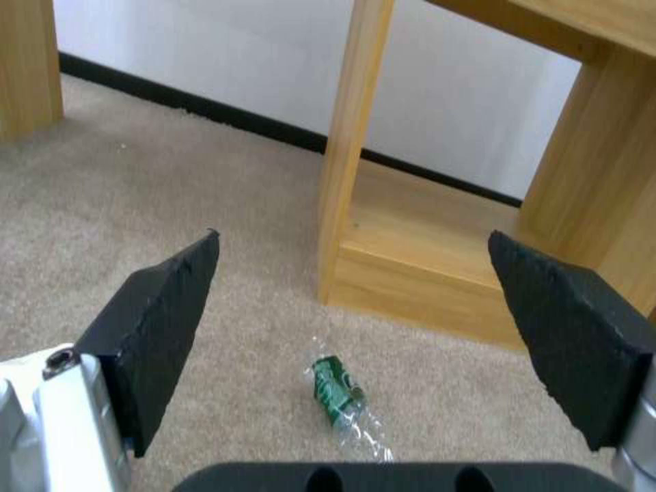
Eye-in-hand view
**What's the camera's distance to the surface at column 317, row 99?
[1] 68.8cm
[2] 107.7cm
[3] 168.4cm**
2

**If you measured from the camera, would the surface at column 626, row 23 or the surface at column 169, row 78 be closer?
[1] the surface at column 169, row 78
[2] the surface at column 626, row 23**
2

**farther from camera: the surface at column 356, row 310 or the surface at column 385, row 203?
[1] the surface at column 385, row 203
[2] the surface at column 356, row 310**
1

